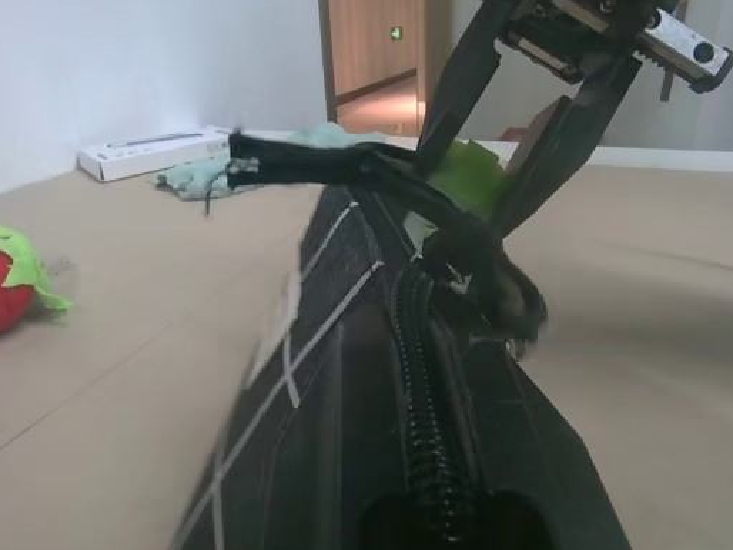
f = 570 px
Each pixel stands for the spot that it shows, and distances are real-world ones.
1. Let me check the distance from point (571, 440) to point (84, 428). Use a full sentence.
Between point (571, 440) and point (84, 428), the distance is 245 millimetres.
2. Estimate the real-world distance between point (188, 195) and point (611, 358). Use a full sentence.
In the real scene, point (188, 195) and point (611, 358) are separated by 443 millimetres, point to point.
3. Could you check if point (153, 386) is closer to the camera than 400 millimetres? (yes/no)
yes
